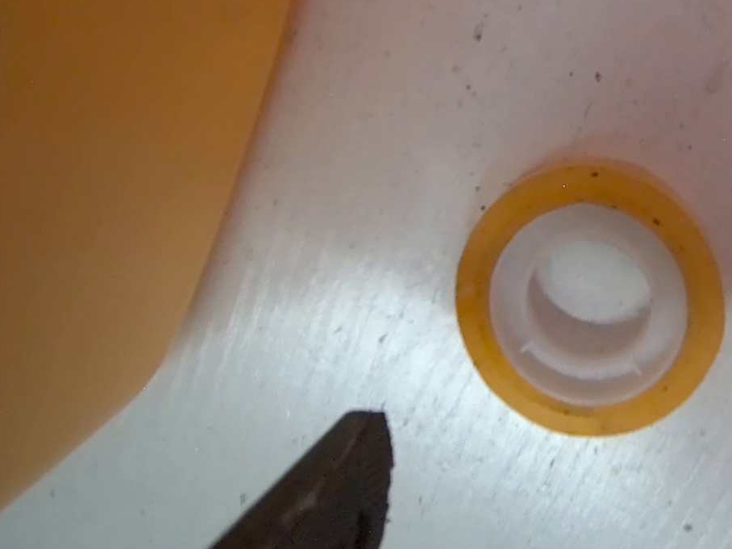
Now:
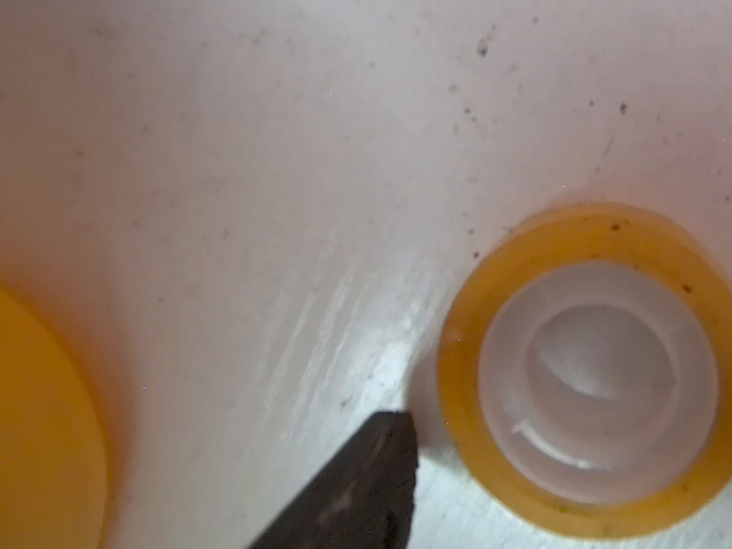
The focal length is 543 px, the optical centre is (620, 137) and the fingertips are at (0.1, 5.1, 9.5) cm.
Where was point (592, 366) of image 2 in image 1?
[583, 291]
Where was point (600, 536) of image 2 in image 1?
[599, 433]
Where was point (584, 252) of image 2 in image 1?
[570, 197]
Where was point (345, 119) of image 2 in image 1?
[368, 101]
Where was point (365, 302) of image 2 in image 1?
[393, 253]
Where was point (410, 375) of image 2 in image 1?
[434, 312]
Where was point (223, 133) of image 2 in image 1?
[269, 119]
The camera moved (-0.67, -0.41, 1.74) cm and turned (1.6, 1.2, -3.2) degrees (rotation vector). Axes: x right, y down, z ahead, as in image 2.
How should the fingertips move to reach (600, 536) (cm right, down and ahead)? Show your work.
Same point in image 1: (599, 433)
Lens distortion: small
With the camera's turn undone = (599, 433) rotated by (-1.6, -1.2, 3.2) degrees = (570, 451)
Shift in y = 451 - 536 = -85 px
Pixels from centre = 451 - 137 = 314 px
Depth = (focal length * move down - pixels from centre * move ahead) / shift = (543 * (-0.41) - 314 * 1.74) / (-85) = (-222.63 - 546.36) / (-85) = -768.99 / (-85) = 9.0 cm
Right of the camera ~ -0.3 cm
Down from the camera ~ 6.2 cm
Offset = (right, down, depth) - fingertips = (-0.3, 6.2, 9.0) - (0.1, 5.1, 9.5) = (-0.4, 1.1, -0.5) cm
Between the fingers? yes
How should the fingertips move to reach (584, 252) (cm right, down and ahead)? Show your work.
Same point in image 1: (570, 197)
Lens distortion: small
With the camera's turn undone = (570, 197) rotated by (-1.6, -1.2, 3.2) degrees = (555, 209)
Shift in y = 209 - 252 = -43 px
Pixels from centre = 209 - 137 = 72 px
Depth = (focal length * move down - pixels from centre * move ahead) / shift = (543 * (-0.41) - 72 * 1.74) / (-43) = (-222.63 - 125.28) / (-43) = -347.91 / (-43) = 8.1 cm
Right of the camera = (x - centre x) * depth / focal length = (584 - 620) * 8.1 / 543 = -0.5 cm
Down from the camera = (y - centre y) * depth / focal length = (252 - 137) * 8.1 / 543 = 1.7 cm
Offset = (right, down, depth) - fingertips = (-0.5, 1.7, 8.1) - (0.1, 5.1, 9.5) = (-0.6, -3.4, -1.4) cm
Between the fingers? no
